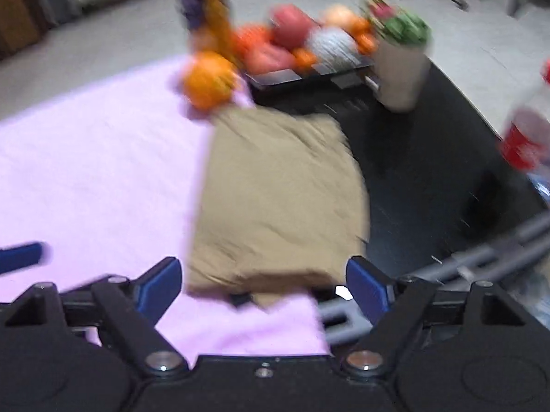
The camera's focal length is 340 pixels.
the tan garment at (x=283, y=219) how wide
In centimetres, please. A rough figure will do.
~22 centimetres
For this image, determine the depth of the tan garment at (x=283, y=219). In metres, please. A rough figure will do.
~0.42 metres
